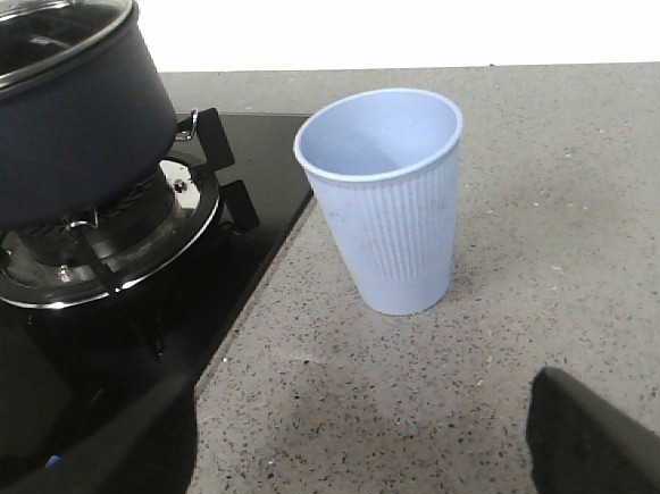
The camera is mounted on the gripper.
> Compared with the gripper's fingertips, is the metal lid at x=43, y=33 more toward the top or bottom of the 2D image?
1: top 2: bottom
1
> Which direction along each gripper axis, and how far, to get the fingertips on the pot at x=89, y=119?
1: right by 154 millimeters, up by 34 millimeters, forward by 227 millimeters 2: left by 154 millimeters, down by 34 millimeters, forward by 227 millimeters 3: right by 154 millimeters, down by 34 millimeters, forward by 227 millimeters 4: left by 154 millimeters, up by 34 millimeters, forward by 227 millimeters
4
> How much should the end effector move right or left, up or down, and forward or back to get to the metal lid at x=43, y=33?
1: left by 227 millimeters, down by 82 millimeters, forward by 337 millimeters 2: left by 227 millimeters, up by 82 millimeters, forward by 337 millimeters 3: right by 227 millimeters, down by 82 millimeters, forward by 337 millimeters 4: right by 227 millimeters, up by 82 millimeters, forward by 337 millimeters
2
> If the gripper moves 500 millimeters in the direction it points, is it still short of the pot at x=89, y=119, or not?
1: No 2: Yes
1
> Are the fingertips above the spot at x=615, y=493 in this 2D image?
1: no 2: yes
2
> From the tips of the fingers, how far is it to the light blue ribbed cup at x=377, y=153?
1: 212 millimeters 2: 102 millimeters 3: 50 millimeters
1
